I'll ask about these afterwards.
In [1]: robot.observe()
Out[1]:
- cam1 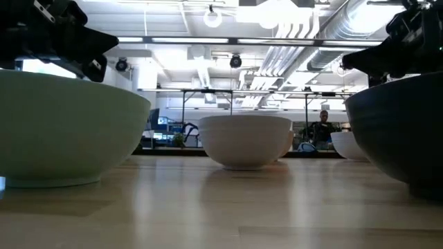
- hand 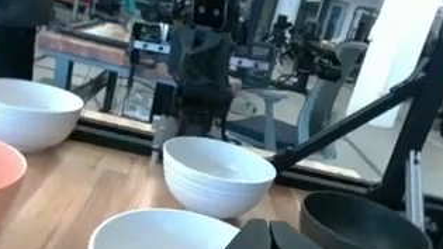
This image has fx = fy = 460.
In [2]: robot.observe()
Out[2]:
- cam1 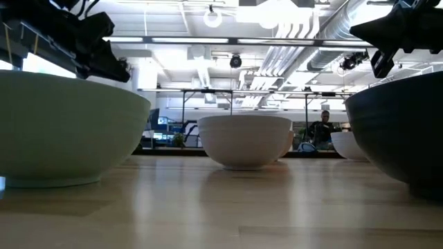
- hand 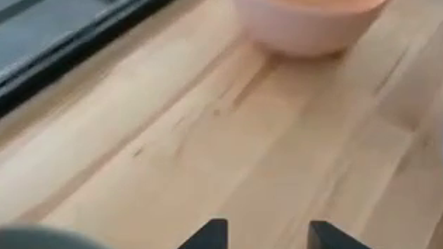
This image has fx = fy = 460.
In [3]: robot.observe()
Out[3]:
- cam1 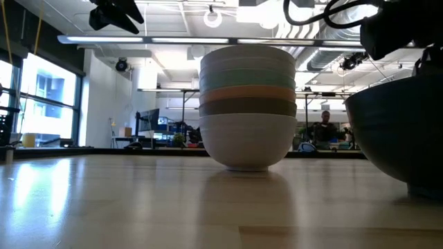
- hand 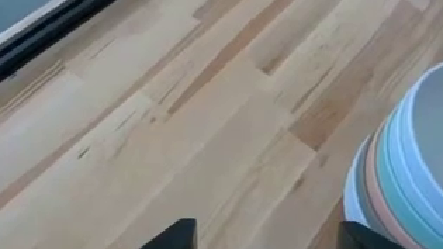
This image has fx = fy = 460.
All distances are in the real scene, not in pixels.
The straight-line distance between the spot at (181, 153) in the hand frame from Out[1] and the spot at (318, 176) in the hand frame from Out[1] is 31.5 centimetres.
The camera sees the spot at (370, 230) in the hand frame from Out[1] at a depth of 57.0 centimetres.
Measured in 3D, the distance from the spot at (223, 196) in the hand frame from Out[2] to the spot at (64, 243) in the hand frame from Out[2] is 12.9 centimetres.
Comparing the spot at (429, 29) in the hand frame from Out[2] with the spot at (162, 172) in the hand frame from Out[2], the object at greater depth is the spot at (429, 29) in the hand frame from Out[2].
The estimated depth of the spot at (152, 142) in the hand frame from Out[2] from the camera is 35.6 centimetres.
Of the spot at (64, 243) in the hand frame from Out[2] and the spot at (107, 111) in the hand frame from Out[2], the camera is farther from the spot at (107, 111) in the hand frame from Out[2].
